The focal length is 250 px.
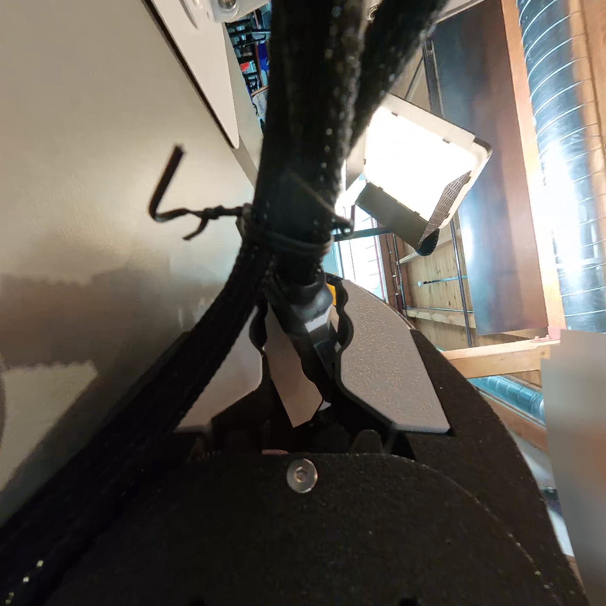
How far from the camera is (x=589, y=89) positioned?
135.6 cm

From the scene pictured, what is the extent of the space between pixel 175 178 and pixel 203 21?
0.578 feet

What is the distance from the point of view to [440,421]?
6.3 cm

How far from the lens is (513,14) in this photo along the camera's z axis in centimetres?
190.2

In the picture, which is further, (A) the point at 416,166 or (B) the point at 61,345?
(A) the point at 416,166

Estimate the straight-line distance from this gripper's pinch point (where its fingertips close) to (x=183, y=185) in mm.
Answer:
89

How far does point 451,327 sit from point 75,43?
5.250 metres

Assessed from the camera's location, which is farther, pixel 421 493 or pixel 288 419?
pixel 288 419

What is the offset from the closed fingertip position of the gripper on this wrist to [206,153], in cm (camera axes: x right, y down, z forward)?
(-7.1, -10.1, 4.4)

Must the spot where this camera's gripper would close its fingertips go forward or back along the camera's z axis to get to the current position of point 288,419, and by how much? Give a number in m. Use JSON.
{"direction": "forward", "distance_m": 0.026}

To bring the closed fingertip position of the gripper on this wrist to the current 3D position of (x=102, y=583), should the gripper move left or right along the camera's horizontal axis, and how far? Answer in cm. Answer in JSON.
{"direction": "left", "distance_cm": 2.9}

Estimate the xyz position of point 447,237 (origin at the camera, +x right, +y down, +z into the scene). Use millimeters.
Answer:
(2154, -984, 3801)

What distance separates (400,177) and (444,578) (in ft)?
2.301

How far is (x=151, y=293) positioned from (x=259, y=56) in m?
5.713

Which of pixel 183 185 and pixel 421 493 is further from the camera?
pixel 183 185

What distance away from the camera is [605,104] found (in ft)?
5.601

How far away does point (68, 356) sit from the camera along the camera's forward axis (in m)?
0.068

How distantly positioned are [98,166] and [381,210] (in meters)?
0.715

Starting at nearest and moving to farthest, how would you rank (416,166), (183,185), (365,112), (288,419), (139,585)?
(139,585) < (365,112) < (183,185) < (288,419) < (416,166)

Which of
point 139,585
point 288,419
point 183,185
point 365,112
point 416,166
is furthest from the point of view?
point 416,166

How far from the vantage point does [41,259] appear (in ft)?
0.211

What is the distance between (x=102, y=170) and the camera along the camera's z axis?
88 millimetres

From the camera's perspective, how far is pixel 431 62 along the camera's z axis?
2.875 m

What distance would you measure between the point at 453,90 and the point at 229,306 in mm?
3073

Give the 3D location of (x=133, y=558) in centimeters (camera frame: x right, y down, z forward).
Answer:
(-2.7, 4.0, 4.0)

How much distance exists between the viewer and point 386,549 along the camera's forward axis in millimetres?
41

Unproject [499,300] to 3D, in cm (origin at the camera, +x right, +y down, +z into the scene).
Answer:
(155.7, -2.4, 201.8)
